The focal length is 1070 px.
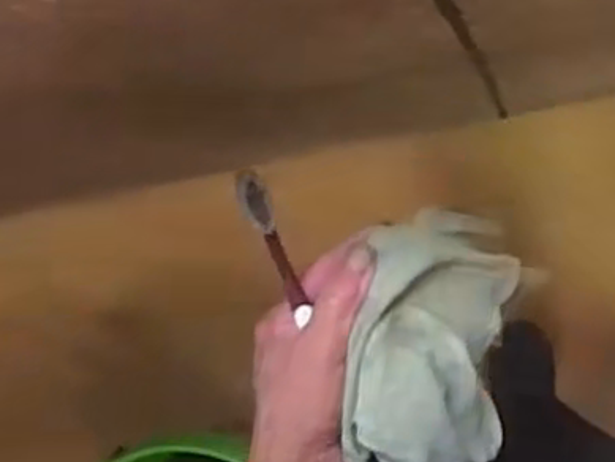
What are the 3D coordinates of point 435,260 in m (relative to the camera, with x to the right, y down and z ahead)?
(0.060, 0.014, 0.500)

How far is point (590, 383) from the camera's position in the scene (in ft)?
4.313

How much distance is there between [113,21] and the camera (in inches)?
19.43

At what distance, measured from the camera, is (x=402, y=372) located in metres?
0.488

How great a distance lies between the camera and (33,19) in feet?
1.541

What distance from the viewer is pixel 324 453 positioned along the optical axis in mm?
493

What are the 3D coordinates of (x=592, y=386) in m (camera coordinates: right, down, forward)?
(0.360, 0.197, 1.315)

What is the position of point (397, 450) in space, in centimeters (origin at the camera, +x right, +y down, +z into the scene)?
(4.1, 9.9, 47.9)

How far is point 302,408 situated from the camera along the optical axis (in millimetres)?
491

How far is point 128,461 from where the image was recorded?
3.857 ft

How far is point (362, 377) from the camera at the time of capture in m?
0.485

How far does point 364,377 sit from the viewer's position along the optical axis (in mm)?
485

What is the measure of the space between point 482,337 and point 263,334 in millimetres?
109
